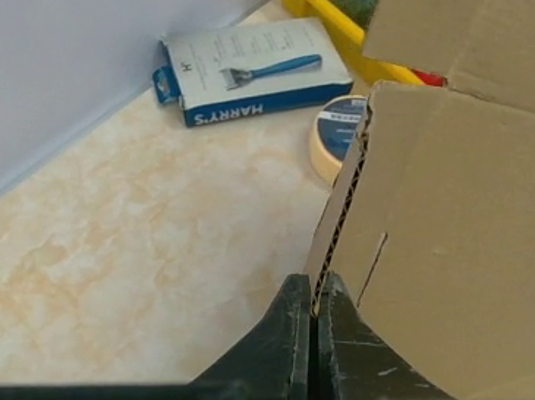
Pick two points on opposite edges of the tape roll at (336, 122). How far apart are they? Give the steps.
True size ≈ 9.1 cm
Edge pixels: (318, 172), (346, 96)
Apparent size = √((346 − 318)² + (172 − 96)²) = 81 px
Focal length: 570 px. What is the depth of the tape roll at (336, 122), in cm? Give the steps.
Distance from the camera = focal length × true size / apparent size = 570 × 9.1 / 81 = 64.0 cm
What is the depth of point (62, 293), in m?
0.500
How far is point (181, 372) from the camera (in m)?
0.478
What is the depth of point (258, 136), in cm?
62.6
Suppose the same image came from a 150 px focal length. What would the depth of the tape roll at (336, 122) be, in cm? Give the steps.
Distance from the camera = focal length × true size / apparent size = 150 × 9.1 / 81 = 16.9 cm
